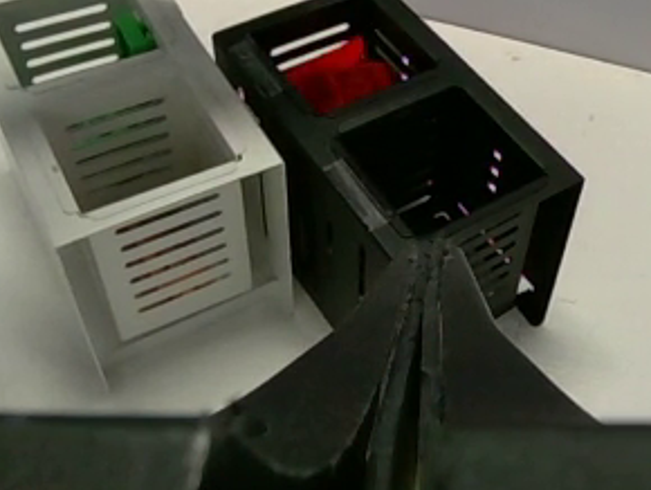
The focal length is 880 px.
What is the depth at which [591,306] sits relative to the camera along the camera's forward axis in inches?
20.54

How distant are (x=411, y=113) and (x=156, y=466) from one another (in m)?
0.428

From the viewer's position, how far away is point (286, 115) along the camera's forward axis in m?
0.444

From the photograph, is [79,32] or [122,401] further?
[79,32]

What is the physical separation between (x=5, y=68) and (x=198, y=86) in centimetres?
9.7

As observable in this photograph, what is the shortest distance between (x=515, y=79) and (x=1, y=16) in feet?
1.147

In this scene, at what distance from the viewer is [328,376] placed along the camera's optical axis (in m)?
0.092

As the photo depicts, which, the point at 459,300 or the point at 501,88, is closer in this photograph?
the point at 459,300

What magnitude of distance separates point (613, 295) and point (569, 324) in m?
0.038

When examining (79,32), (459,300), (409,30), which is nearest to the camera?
(459,300)

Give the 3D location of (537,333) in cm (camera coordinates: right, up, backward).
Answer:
(12.5, -5.2, -51.2)

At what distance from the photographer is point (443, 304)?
0.115 meters

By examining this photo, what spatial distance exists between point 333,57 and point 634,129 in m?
0.245

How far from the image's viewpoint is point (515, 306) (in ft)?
1.718

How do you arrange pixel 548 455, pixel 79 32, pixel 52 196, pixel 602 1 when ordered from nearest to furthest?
pixel 548 455
pixel 52 196
pixel 79 32
pixel 602 1

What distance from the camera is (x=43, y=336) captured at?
0.524m

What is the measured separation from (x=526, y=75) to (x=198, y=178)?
328 millimetres

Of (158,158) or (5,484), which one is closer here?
(5,484)

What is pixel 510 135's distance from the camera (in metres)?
0.432

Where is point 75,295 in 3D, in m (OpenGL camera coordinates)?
(-0.112, -0.022, -0.427)

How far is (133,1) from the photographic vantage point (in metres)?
0.512

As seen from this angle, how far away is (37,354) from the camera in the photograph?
0.517 meters

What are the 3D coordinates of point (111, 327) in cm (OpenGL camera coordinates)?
(-10.5, -4.0, -46.9)
